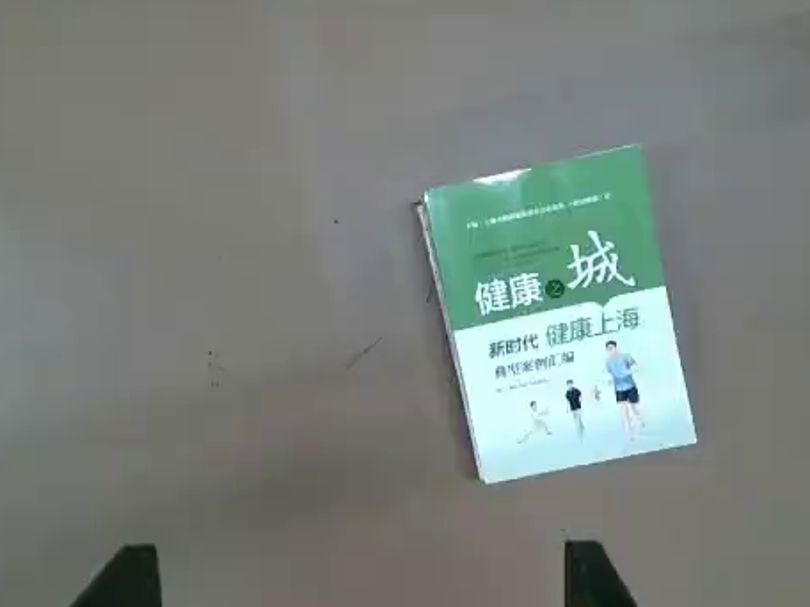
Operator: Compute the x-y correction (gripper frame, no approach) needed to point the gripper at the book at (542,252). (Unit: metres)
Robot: Right by 0.114 metres / up by 0.050 metres.
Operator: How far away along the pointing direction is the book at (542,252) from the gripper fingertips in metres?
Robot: Approx. 0.392 metres.
